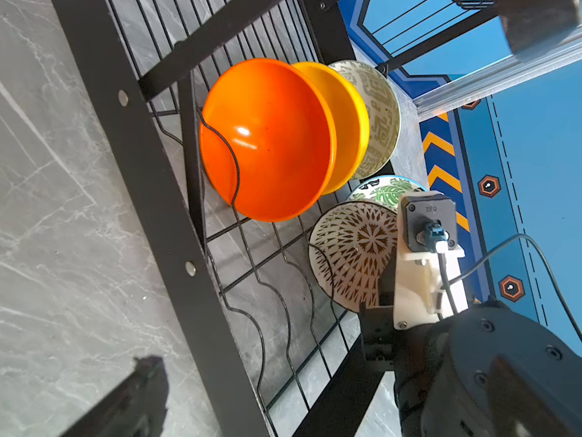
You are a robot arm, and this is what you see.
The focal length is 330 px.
> What is the separation between the fingertips and the rack located at (156, 183)? (Unit: mm)
143 mm
